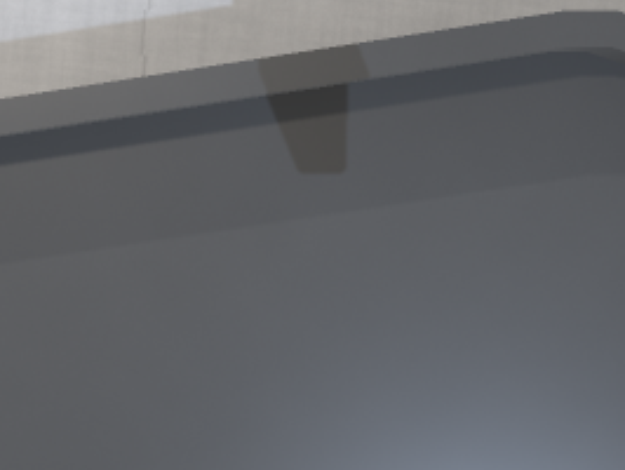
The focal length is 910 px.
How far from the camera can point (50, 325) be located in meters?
0.183

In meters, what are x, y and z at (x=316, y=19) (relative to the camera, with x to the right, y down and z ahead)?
(0.001, -0.043, 0.182)

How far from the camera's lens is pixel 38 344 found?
0.601 feet

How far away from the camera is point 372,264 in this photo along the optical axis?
0.185 meters

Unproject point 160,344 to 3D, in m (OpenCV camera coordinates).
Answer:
(-0.031, 0.022, 0.185)

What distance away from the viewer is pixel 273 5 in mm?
181

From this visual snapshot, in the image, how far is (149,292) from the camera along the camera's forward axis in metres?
0.183

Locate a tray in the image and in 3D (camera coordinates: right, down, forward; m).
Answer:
(226, 358), at (-0.018, 0.025, 0.186)

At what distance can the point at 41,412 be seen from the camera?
185 mm

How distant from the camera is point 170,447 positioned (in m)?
0.187

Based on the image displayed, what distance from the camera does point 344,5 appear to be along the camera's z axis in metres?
0.182

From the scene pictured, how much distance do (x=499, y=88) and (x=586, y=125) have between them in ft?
0.062
